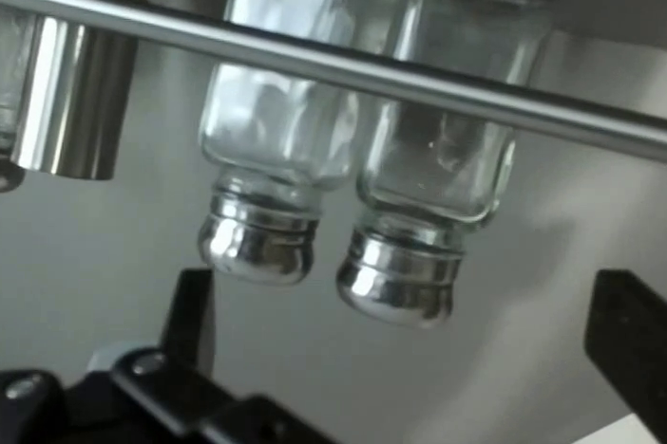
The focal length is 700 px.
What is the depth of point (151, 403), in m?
0.105
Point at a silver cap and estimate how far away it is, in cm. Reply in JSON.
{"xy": [393, 275], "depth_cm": 19.8}
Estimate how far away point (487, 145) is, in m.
0.191
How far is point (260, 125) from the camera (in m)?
0.198
